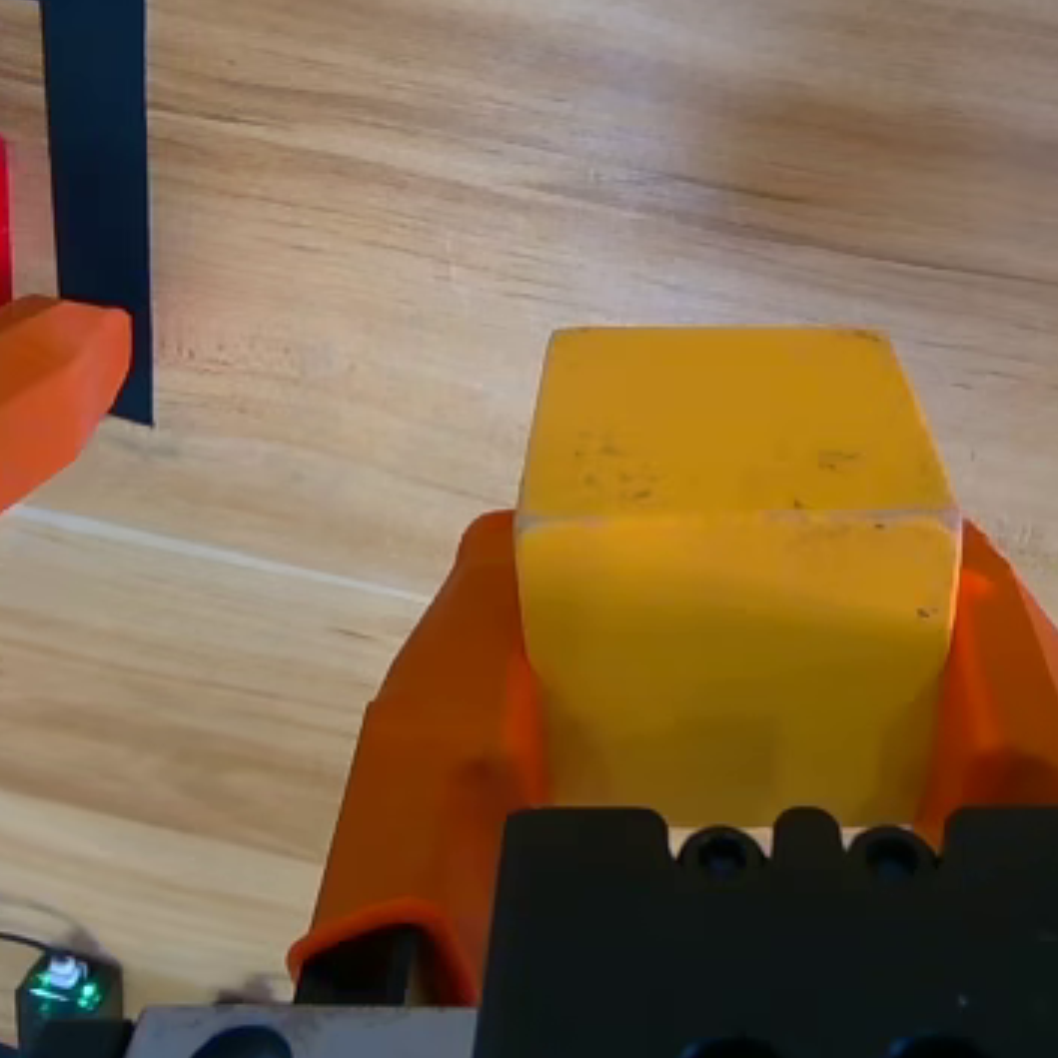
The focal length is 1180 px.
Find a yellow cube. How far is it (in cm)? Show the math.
Pixel: (738, 529)
Opposite edges: (520, 575), (954, 575)
Apparent span = 954 - 520 = 434 px
Actual span ≈ 4.1 cm
Distance = focal length * actual span / apparent span = 1180 * 4.1 / 434 = 11.1 cm
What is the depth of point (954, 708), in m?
0.12
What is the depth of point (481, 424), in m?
0.24
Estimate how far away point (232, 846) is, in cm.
30.7
